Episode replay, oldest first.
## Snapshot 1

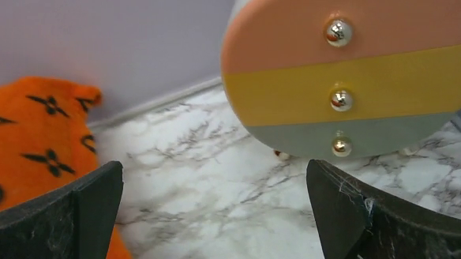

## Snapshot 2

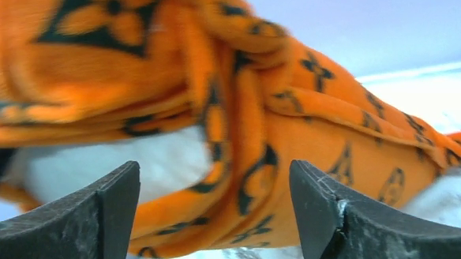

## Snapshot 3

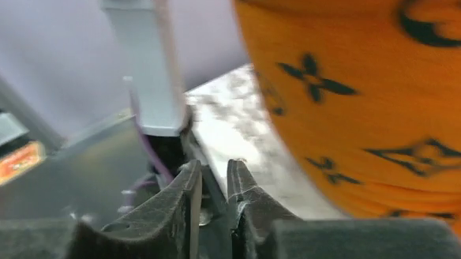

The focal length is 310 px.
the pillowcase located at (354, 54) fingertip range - 10.3 centimeters.
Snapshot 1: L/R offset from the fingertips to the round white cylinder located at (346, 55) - Right 10.8 centimeters.
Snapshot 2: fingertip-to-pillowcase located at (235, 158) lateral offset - Right 1.3 centimeters.
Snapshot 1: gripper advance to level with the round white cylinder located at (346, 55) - 13.2 centimeters.
